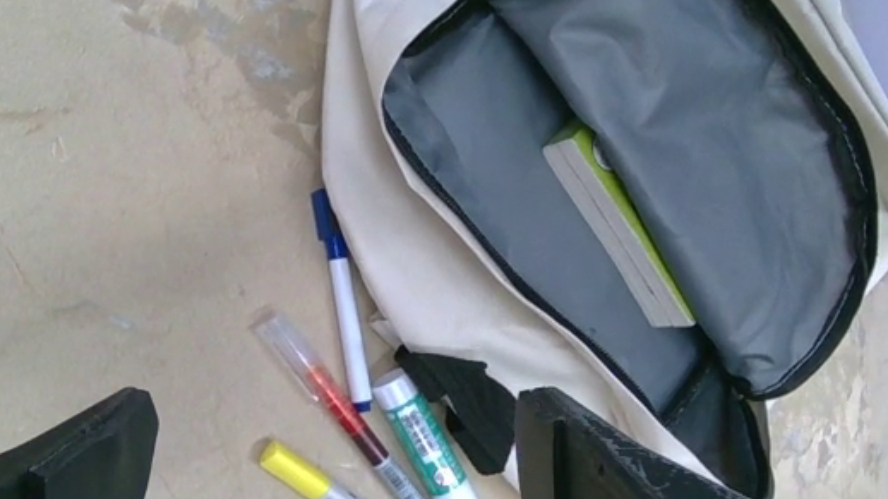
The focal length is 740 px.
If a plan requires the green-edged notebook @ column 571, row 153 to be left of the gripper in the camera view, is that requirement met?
no

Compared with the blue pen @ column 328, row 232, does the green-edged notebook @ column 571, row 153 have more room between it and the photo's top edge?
no

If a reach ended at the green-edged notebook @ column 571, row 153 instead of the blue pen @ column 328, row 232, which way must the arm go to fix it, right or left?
left

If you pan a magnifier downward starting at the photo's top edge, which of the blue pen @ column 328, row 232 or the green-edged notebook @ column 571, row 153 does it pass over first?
the green-edged notebook

